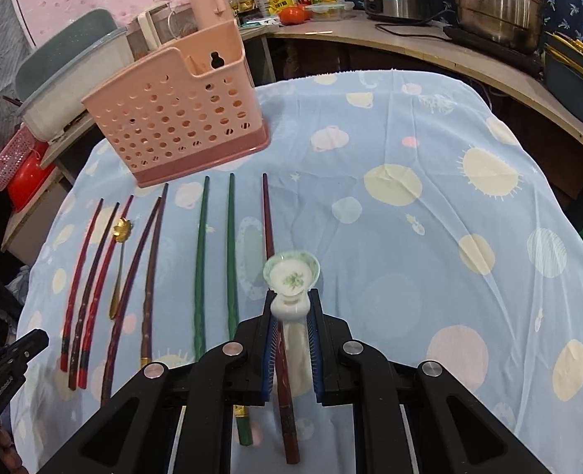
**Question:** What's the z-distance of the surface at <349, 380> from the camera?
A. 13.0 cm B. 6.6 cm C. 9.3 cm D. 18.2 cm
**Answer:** B. 6.6 cm

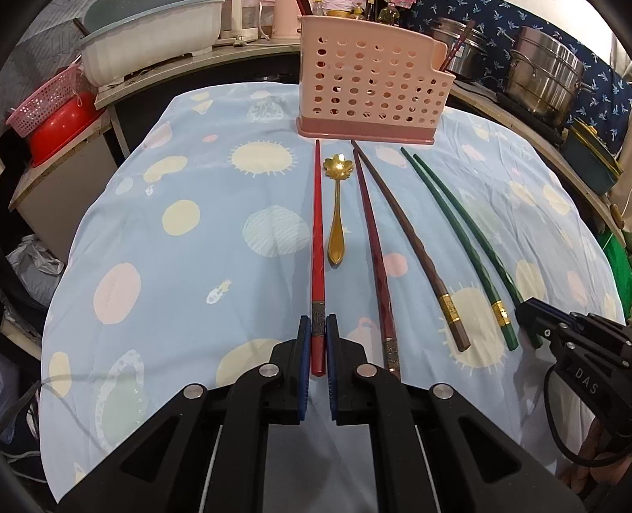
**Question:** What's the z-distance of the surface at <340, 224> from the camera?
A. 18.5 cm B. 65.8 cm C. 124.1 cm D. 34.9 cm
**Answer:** A. 18.5 cm

